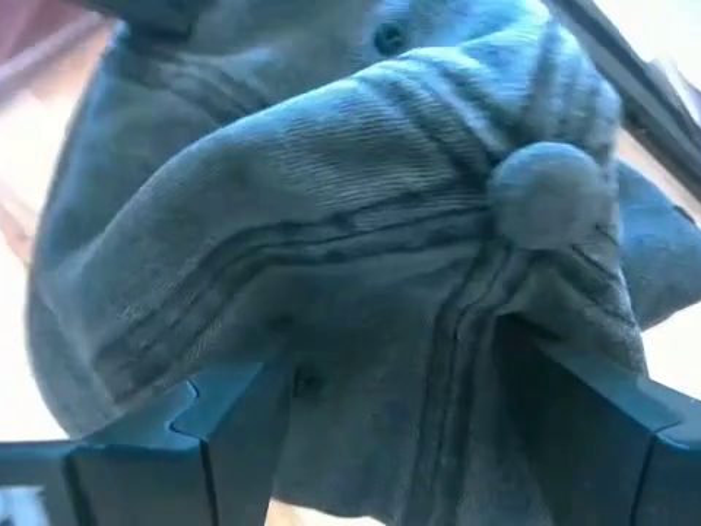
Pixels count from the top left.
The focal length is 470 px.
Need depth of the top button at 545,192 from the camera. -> roughly 3.0 in
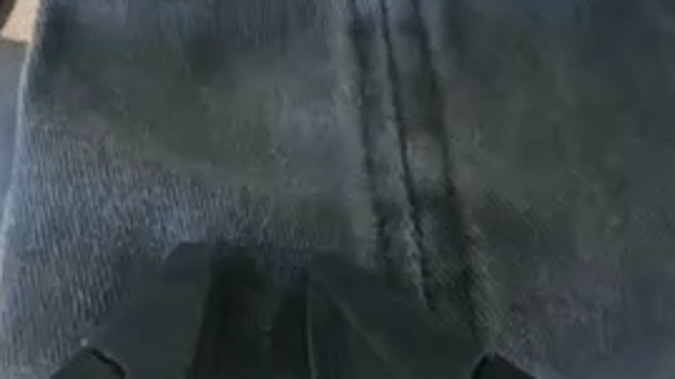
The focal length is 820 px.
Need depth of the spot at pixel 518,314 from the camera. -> roughly 4.2 in
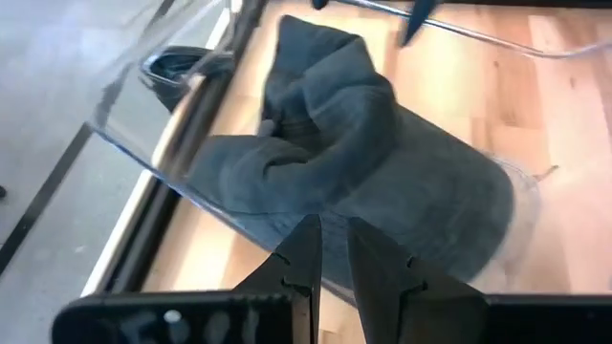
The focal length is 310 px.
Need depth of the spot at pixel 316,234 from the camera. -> roughly 3.5 in
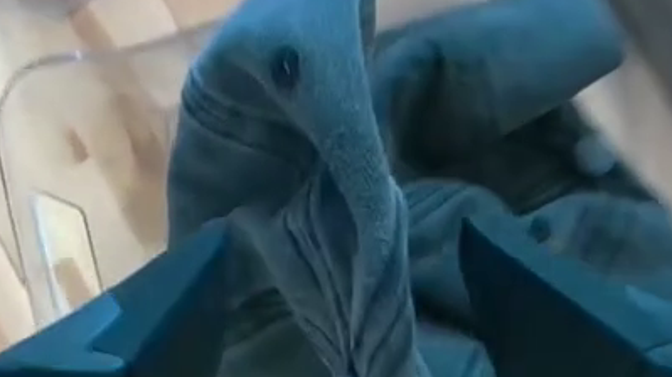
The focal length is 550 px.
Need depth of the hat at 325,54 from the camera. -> roughly 3.8 in
